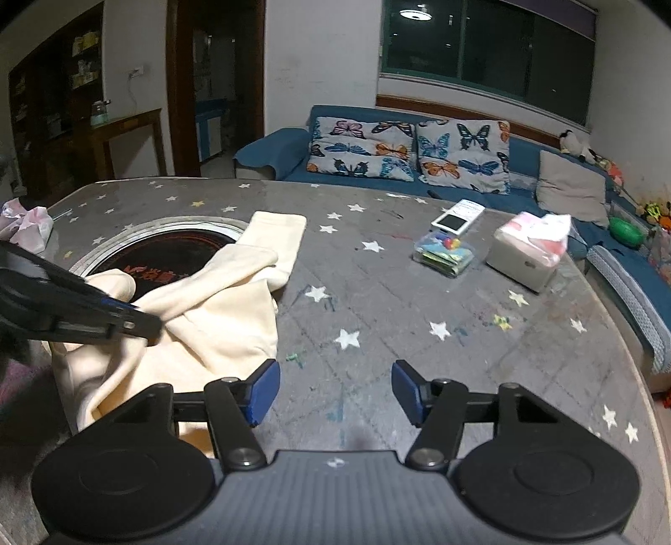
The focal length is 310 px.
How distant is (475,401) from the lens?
82 mm

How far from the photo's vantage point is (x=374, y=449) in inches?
7.50

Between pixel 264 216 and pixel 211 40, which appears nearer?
pixel 264 216

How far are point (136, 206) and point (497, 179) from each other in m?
1.932

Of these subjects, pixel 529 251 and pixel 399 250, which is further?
pixel 399 250

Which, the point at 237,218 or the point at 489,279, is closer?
the point at 489,279

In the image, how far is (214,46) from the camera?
2956 millimetres

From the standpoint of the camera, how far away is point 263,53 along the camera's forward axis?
1683mm

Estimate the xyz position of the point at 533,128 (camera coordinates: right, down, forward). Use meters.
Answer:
(1.588, -1.301, 1.887)

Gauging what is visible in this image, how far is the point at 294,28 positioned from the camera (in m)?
1.551

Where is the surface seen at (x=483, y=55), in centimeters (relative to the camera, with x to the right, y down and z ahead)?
(131.0, -209.4, 194.6)

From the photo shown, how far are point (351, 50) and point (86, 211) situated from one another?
1936 mm

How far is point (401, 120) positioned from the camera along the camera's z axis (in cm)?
175.3

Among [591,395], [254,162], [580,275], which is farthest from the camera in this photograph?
[254,162]

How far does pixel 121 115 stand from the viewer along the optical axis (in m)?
2.001

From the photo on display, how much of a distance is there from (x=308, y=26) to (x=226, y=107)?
2113 millimetres

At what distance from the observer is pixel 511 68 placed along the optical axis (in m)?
1.948

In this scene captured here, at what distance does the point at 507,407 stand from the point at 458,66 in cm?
301.5

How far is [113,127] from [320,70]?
1.526 metres

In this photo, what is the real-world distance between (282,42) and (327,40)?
1.047 ft

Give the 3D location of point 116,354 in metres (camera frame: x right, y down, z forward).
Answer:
(-0.156, 0.046, 0.177)

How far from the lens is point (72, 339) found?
0.121m

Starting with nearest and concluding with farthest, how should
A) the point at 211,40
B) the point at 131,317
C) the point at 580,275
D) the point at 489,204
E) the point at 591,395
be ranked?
the point at 131,317, the point at 591,395, the point at 580,275, the point at 489,204, the point at 211,40
